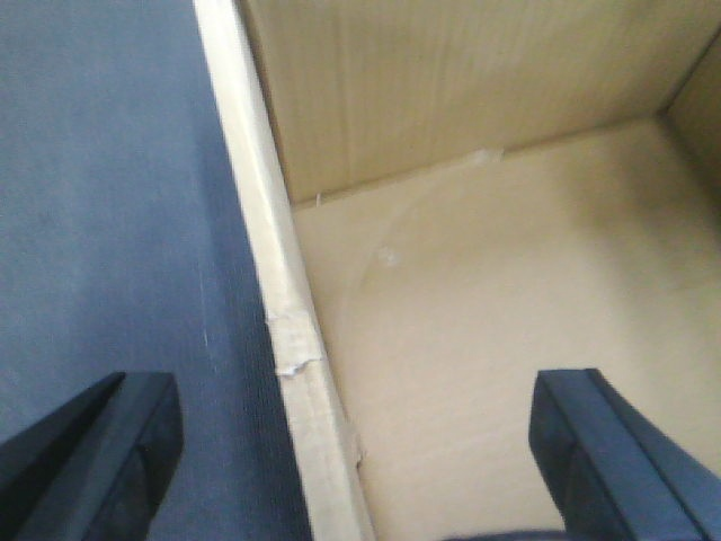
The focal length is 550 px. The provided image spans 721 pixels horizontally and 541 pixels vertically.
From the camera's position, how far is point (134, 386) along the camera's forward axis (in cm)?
10.5

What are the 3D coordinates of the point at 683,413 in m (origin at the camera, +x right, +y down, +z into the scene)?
(0.179, 0.090, 0.299)

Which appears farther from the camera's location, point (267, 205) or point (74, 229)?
point (74, 229)

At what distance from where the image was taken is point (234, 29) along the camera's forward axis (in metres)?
0.174

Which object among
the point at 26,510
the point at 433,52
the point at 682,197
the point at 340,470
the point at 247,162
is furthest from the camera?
the point at 682,197

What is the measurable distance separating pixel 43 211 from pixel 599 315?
37.4 cm

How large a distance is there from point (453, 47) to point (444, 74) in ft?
0.065

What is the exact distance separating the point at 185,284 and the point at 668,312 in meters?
0.296

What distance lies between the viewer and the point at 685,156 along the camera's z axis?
0.375 meters

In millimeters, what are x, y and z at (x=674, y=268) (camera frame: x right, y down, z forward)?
(198, 15, 341)

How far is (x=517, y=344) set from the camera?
0.322 meters

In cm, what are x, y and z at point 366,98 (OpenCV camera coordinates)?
(1.0, -7.8, 29.9)

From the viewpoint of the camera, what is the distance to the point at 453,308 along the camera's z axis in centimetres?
33.4

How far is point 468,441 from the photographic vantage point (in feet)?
0.970

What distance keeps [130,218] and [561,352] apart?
295mm

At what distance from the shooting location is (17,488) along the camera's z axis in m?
0.078

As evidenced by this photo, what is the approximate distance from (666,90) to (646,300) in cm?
13.9

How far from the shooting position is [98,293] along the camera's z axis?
367 millimetres

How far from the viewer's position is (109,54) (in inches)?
18.33

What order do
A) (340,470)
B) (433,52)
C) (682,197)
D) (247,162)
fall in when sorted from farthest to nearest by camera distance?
(682,197)
(433,52)
(247,162)
(340,470)

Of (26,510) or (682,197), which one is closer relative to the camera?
(26,510)

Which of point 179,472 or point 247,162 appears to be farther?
point 179,472

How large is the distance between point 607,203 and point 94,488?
0.354 m
